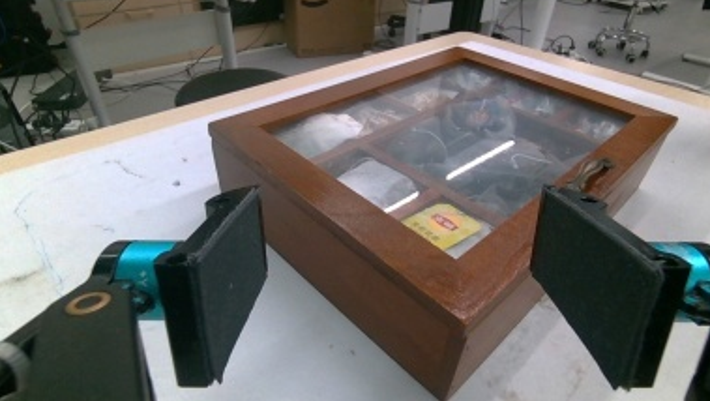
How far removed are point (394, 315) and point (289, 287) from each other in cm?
7.5

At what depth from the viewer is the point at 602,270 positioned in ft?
0.263

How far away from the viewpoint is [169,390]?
0.179m

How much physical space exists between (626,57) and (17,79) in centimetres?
390.4

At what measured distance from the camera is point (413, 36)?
93.41 inches

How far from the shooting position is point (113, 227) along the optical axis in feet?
0.870

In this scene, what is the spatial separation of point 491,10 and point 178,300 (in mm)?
2999

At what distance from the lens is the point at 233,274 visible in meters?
0.086

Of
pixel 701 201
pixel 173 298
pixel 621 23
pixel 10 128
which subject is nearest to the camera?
pixel 173 298

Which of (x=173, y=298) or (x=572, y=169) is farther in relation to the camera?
(x=572, y=169)

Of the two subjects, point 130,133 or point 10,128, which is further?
point 10,128

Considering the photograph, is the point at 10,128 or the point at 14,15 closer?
the point at 10,128

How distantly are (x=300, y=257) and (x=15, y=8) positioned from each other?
106.28 inches

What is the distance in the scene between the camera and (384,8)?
3.244 metres

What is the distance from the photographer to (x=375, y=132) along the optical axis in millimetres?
272

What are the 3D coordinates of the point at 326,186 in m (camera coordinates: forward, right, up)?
(0.207, -0.014, 0.007)

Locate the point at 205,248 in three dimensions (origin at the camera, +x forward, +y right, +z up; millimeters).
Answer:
(75, -28, -9)

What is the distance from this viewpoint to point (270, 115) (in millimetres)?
269

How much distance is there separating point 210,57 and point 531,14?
276.8cm

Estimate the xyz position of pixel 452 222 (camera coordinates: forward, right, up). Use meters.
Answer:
(0.199, 0.048, -0.011)

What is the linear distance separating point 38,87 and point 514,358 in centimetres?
269.7

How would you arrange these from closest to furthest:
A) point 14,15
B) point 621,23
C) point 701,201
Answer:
point 701,201 < point 14,15 < point 621,23

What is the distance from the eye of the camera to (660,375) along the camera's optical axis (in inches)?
7.52
